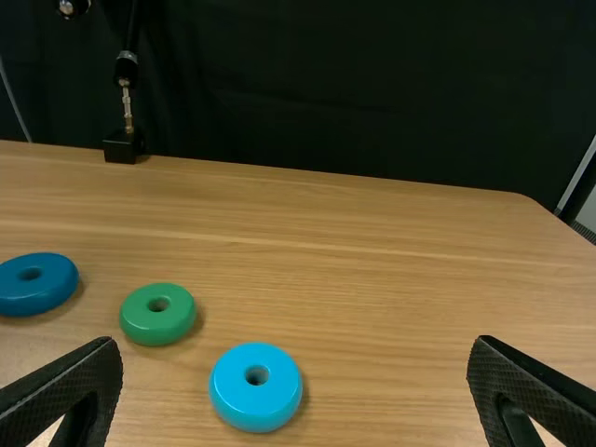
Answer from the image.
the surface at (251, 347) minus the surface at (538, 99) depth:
-41.3 cm
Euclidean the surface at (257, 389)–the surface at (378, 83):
58.9 cm
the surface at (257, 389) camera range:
23.4 cm
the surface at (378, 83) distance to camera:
65.8 cm
